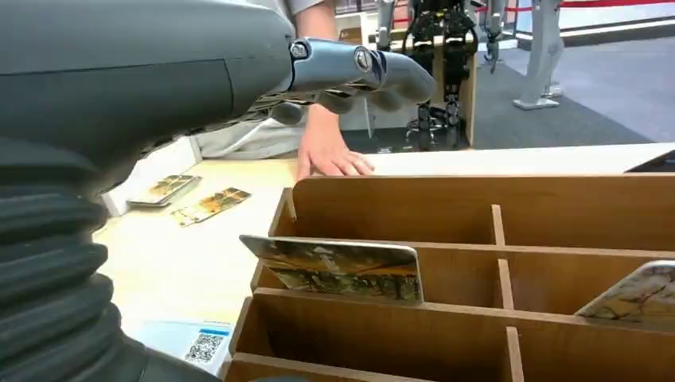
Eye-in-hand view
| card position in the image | (338, 267) |
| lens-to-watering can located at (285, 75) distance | Not in the image. |
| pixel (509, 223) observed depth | 12.3cm. |
